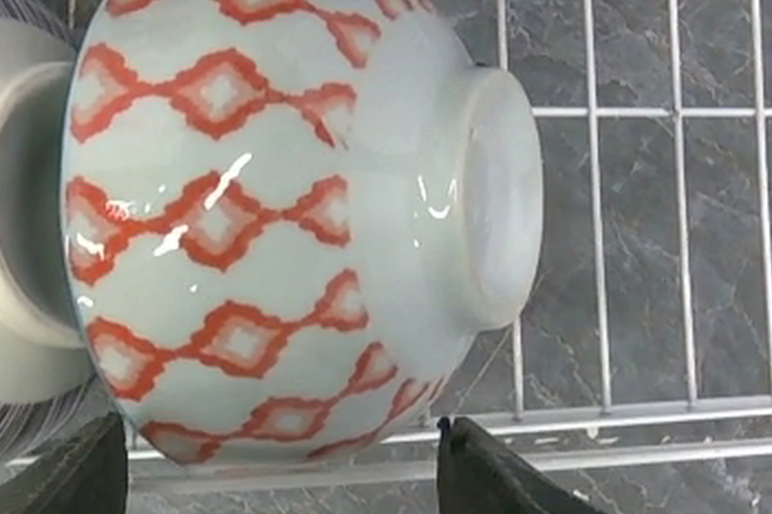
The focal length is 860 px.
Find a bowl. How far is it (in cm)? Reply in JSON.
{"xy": [303, 184], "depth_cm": 13.5}
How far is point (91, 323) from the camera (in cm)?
14.5
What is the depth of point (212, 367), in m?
0.145
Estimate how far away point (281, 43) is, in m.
0.138
